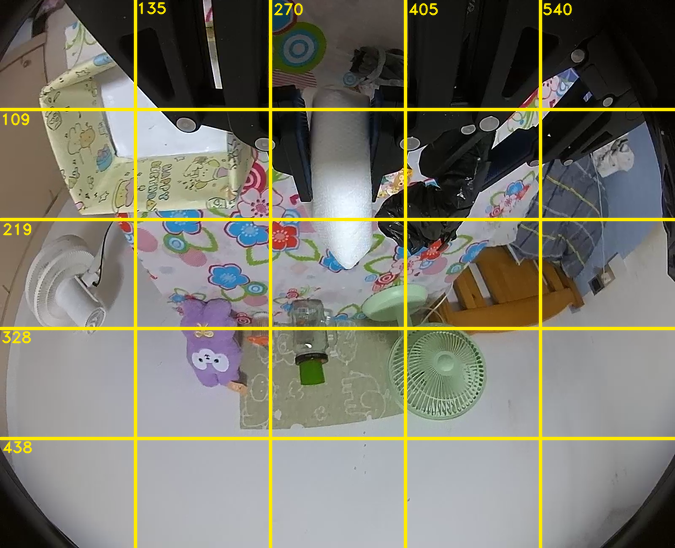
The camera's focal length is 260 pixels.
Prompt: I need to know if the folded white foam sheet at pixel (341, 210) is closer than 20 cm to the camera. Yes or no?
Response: Yes.

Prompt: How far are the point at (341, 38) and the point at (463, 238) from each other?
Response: Best guess: 42.7 cm.

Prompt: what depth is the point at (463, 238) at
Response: I'd estimate 48.5 cm.

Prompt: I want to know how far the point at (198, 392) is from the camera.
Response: About 52.6 cm from the camera.

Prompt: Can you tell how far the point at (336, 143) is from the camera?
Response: Depth: 8.2 cm.

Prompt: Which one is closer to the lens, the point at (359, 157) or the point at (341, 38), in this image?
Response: The point at (359, 157) is closer.

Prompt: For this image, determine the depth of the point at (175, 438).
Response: 43.3 cm, roughly.

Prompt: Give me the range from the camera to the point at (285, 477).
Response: Depth: 44.2 cm.

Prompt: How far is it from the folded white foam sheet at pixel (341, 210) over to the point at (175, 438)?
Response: My estimate is 70.8 cm.

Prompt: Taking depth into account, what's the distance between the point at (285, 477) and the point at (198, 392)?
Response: My estimate is 30.2 cm.

